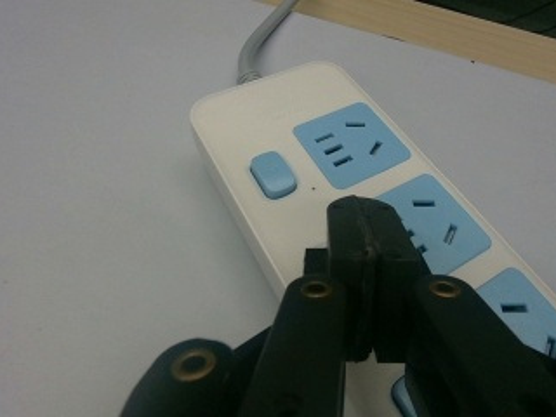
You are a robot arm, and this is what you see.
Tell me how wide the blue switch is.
1.2 cm
